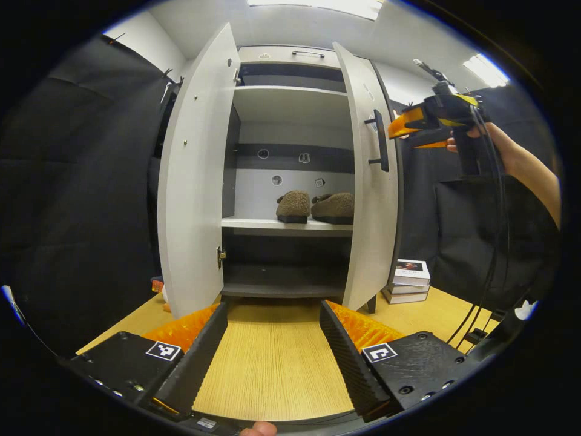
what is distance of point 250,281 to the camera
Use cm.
49.3 cm
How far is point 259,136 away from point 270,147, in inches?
2.5 in
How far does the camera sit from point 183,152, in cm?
21.7 cm
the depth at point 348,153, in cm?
68.2 cm
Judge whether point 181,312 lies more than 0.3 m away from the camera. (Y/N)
N
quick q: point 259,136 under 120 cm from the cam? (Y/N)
Y
